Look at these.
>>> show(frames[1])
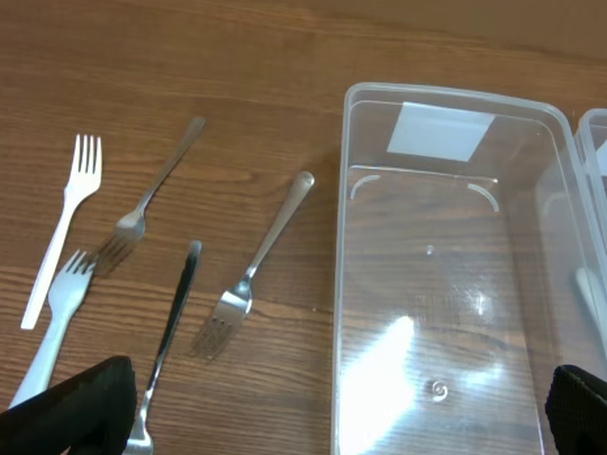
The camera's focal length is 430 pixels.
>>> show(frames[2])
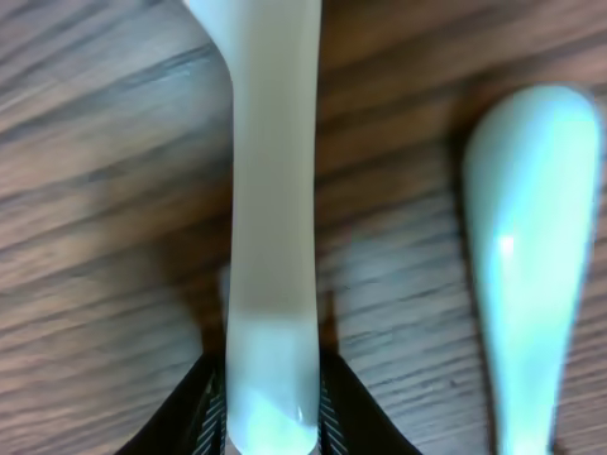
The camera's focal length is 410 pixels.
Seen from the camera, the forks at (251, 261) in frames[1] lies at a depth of 36.9 cm.
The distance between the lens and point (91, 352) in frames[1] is 33.0 cm.
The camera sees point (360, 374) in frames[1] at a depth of 32.8 cm.
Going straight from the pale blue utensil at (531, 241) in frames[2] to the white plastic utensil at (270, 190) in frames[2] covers 4.4 cm.
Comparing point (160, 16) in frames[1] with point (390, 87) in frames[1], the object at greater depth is point (160, 16) in frames[1].
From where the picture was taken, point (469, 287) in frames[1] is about 36.4 cm away.
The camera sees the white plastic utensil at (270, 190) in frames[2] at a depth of 7.1 cm.
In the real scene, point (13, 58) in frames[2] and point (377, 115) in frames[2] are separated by 5.9 cm, point to point.
